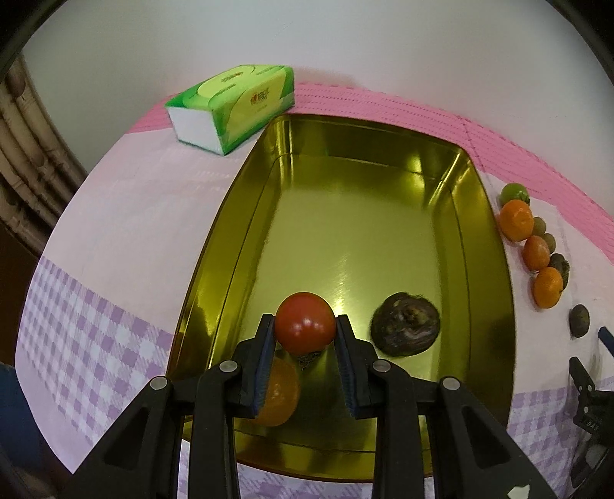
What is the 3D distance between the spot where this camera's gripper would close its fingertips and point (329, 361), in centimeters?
2.9

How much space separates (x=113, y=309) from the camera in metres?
0.143

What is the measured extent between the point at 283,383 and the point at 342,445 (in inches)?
2.34

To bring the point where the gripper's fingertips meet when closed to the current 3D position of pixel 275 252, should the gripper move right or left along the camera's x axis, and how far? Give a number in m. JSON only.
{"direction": "left", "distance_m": 0.021}

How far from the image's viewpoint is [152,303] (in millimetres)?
148

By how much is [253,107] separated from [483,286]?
0.262 m

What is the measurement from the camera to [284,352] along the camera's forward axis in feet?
0.438

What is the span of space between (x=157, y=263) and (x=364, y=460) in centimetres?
20.3

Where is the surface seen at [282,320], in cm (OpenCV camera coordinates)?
(-1.1, 2.7, 10.7)

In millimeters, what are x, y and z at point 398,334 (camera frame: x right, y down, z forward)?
(50, 40, 117)

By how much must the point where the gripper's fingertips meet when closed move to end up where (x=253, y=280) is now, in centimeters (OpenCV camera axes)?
(-3.4, -2.2, 2.4)

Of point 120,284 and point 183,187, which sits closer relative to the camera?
point 120,284

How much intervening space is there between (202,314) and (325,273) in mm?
83

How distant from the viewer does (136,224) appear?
181 mm

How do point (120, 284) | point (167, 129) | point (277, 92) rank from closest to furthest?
point (120, 284)
point (277, 92)
point (167, 129)

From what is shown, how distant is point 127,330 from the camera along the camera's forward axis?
137 mm

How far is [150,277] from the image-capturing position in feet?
0.515

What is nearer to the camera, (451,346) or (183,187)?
(451,346)

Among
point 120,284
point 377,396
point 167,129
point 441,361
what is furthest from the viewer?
point 167,129

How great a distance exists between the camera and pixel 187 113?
185 mm

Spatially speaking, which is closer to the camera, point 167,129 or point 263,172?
point 263,172

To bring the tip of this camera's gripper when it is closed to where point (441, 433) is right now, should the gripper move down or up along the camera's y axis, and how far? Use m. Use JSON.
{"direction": "down", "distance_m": 0.018}

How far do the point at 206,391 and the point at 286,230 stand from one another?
128 mm

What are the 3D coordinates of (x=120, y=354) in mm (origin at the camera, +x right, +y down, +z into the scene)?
(-139, 70, 128)

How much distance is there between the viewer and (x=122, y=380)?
0.119m

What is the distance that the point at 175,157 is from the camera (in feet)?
0.737

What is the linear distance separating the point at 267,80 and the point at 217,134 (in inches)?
3.37
